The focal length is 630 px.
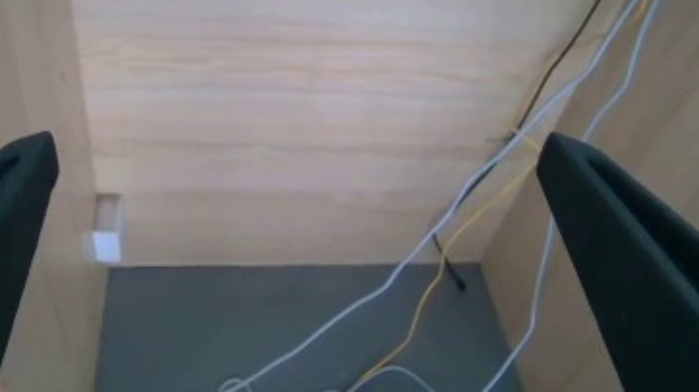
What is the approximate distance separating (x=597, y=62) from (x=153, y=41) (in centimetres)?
65.3

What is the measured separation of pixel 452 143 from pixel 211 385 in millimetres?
582

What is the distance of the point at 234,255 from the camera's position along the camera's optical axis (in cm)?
124.1

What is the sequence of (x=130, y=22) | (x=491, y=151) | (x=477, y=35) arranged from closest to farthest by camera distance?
(x=130, y=22), (x=477, y=35), (x=491, y=151)

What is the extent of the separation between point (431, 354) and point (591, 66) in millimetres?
569

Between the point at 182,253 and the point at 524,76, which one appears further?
the point at 182,253

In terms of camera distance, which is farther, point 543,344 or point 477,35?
point 543,344

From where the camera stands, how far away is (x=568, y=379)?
1.125 metres

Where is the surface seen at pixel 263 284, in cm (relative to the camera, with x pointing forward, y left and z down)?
(125.1, 16.8, 17.4)

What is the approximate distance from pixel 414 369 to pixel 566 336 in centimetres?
26.4

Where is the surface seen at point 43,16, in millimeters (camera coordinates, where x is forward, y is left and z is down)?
(621, 310, -182)

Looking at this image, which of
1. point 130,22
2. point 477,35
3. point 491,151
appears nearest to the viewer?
point 130,22

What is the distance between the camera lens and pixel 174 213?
1.122 metres

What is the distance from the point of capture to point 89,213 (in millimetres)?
966

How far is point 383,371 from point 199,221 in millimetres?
425

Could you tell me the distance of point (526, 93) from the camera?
3.509ft

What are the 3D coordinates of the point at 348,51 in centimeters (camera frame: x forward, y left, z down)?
(93.8, 0.4, -20.6)

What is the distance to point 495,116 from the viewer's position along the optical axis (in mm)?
1095

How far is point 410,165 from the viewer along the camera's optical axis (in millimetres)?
1143

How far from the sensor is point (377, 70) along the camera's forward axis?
976 millimetres

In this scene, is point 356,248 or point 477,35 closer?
point 477,35

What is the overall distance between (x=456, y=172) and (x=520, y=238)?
182 millimetres

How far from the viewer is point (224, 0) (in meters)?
0.836
